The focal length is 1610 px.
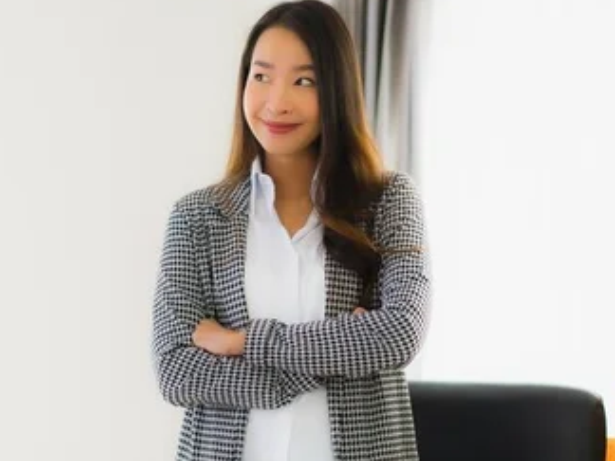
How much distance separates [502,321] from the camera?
3.70 meters

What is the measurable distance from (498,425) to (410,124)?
1.56m

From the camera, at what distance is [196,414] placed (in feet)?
7.68

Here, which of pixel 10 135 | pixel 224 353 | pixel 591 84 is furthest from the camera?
pixel 10 135

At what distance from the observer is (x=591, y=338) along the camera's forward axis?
345cm

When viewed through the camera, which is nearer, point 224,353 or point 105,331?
point 224,353

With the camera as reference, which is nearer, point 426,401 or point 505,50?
point 426,401

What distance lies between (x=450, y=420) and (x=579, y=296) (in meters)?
1.02

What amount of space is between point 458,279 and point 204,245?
1499 mm

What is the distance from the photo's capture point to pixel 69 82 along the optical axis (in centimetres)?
451

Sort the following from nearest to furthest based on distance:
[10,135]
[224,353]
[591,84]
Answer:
1. [224,353]
2. [591,84]
3. [10,135]

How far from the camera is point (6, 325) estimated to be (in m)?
4.45

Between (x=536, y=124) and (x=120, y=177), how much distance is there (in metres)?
1.36

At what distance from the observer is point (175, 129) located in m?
4.58

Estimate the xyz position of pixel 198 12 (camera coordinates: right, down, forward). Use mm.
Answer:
(-312, -624, 4614)

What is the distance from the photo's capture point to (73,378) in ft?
14.7

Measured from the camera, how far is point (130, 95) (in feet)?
14.9

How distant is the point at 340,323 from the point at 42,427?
2337 mm

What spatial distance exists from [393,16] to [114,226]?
105cm

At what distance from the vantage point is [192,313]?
2.42 meters

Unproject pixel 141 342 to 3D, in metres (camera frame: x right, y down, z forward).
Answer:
(-0.47, 0.32, 4.53)

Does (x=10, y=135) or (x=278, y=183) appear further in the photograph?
(x=10, y=135)

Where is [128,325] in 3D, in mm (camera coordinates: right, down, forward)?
(-506, 268, 4527)
